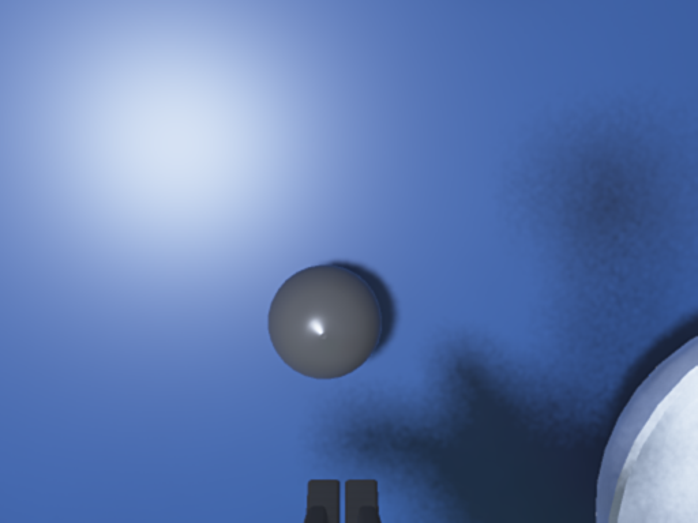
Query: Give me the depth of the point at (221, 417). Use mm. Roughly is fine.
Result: Roughly 285 millimeters from the viewpoint.
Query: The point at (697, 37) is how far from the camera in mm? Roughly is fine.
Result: I'd say 265 millimeters.
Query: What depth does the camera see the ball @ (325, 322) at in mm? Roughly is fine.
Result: Estimated at 236 millimeters.
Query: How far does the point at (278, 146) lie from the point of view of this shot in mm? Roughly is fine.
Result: It's about 269 millimeters away.
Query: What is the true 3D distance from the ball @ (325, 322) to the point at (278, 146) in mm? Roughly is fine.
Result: About 77 millimeters.
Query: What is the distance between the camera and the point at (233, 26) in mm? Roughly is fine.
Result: Close to 262 millimeters.
